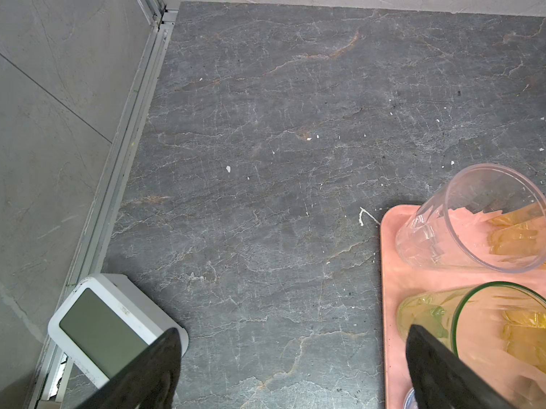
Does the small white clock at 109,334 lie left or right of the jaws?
Left

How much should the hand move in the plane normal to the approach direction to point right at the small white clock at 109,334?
Left by 19.5 cm, down by 14.3 cm

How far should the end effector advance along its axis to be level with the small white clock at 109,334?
About 11.5 cm

